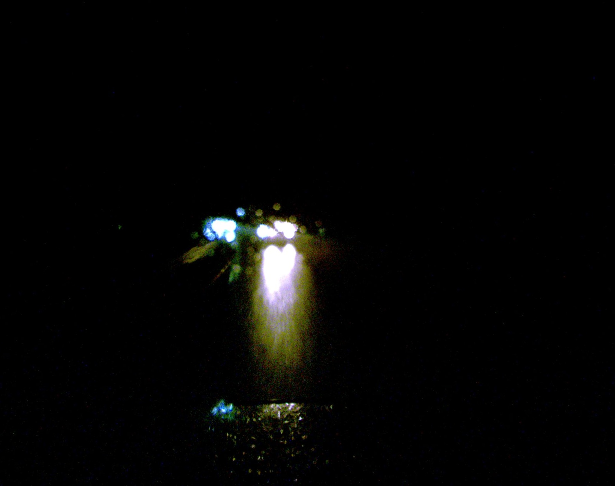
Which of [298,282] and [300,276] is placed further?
[300,276]

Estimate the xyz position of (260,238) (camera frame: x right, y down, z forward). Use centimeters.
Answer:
(-391, -38, 2928)

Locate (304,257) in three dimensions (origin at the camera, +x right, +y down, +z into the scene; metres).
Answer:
(-0.12, 0.60, 14.71)

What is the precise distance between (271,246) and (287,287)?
1390 centimetres

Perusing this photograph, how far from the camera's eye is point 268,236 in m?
22.9

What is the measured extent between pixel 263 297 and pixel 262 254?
9.03 m

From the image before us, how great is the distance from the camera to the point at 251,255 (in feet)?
54.1

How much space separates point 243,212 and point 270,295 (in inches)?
2257

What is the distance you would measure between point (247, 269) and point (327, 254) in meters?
4.89

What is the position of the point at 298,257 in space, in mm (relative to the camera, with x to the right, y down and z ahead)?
(-382, 612, 14741)

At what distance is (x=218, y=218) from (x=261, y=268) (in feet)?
226

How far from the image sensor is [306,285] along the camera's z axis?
8862 mm

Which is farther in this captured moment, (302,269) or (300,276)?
(302,269)

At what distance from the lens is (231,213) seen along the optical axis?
214 feet

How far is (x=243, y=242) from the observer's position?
25348 mm

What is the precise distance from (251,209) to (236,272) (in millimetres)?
48501

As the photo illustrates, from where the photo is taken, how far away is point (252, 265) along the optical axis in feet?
41.9

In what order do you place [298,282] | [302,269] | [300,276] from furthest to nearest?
[302,269], [300,276], [298,282]

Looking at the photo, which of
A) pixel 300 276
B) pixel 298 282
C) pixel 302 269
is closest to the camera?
pixel 298 282

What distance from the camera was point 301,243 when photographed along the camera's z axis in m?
22.4

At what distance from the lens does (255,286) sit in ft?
29.4
